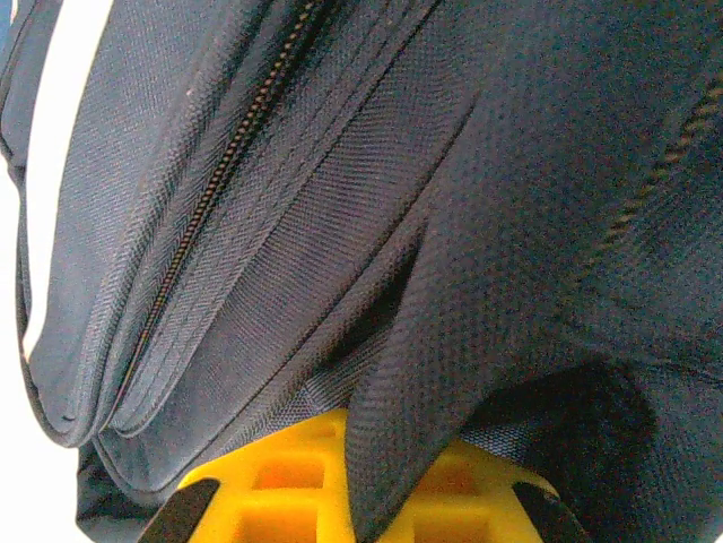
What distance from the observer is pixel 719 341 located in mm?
61

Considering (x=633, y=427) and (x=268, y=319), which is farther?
(x=268, y=319)

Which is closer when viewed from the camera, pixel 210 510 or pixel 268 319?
pixel 210 510

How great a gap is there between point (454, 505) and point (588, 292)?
35mm

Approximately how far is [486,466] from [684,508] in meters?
0.03

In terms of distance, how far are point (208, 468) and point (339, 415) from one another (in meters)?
0.03

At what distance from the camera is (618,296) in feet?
0.21

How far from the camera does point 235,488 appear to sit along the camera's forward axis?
0.06 meters

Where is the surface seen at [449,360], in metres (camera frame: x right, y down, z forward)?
(0.011, 0.011, 0.056)

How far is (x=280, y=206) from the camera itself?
0.295 ft

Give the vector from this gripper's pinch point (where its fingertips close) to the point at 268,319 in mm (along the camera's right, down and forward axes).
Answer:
(-21, -23, 2)

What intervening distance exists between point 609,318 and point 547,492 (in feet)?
0.09

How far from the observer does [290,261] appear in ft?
0.30

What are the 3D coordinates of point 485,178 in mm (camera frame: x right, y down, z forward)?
(15, -11, 53)

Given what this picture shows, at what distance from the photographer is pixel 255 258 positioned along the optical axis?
3.80 inches

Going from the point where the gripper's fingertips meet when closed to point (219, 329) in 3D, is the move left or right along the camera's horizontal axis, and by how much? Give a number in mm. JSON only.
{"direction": "left", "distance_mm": 36}

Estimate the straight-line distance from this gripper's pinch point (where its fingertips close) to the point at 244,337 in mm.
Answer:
35

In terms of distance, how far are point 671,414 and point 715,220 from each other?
29mm

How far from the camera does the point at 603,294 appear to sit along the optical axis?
2.49 inches

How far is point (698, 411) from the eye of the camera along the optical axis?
0.211 feet

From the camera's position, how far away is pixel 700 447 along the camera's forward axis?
64 millimetres

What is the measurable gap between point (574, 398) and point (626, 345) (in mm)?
14

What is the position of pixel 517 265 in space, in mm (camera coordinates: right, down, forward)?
(19, -1, 53)
